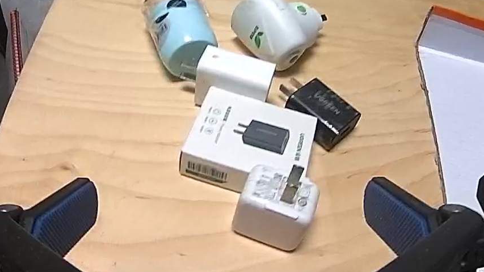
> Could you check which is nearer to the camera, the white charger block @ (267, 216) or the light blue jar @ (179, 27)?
white charger block
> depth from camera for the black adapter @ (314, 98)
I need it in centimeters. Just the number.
26.5
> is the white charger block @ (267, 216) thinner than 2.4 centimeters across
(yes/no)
no
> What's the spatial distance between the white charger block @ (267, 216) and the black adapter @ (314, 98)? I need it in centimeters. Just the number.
9.6
